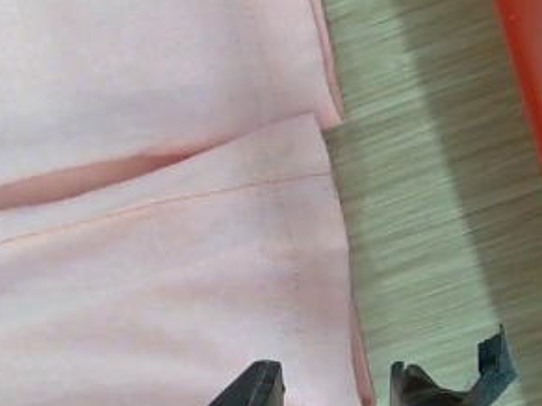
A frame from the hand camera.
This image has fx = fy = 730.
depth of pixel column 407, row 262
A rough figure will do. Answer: roughly 24 centimetres
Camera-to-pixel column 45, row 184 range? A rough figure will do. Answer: roughly 26 centimetres
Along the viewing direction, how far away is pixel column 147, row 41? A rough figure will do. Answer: roughly 25 centimetres
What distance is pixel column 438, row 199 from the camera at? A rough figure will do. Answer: roughly 23 centimetres
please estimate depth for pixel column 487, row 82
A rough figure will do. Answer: roughly 23 centimetres
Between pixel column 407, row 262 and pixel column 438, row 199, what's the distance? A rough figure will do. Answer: roughly 2 centimetres
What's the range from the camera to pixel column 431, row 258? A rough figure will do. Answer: roughly 24 centimetres
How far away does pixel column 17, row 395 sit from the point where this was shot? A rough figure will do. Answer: roughly 27 centimetres
